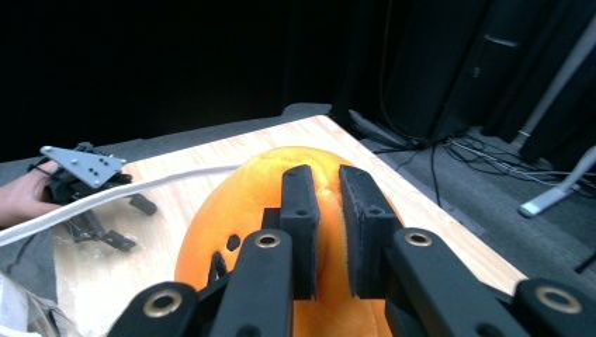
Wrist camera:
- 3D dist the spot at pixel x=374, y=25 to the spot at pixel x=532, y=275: 1.37 metres
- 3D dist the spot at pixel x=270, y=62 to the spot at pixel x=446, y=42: 0.86 metres
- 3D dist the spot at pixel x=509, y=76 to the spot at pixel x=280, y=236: 2.33 metres
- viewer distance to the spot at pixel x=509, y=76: 1.89 metres
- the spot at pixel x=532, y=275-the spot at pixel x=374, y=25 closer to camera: the spot at pixel x=532, y=275
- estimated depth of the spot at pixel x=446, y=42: 1.45 metres
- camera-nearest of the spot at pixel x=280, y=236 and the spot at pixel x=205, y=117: the spot at pixel x=280, y=236
